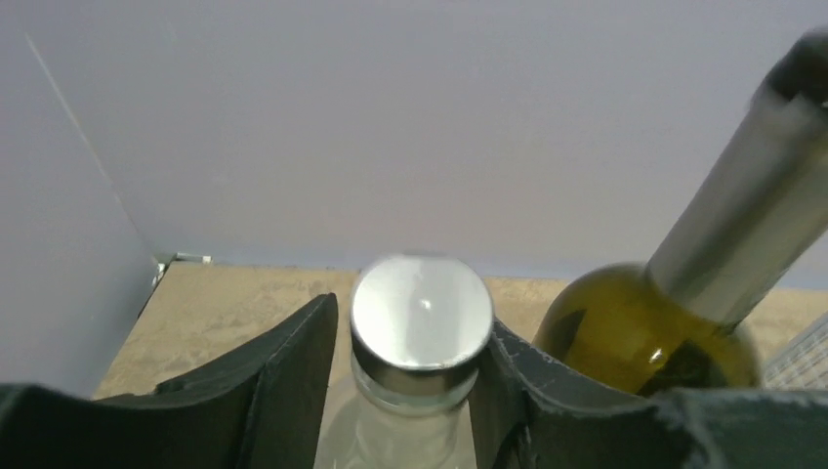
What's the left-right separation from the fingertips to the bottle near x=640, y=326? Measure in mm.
right: 76 mm

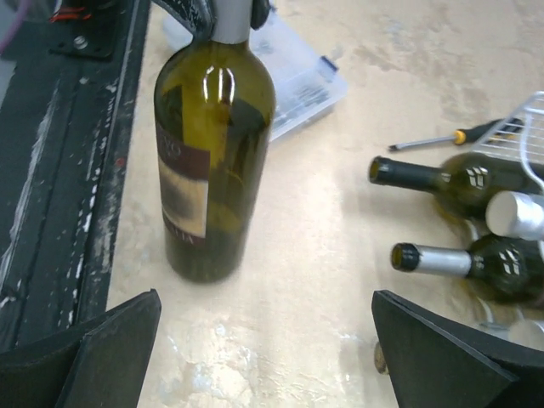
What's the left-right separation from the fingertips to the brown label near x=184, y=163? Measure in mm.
left: 50 mm

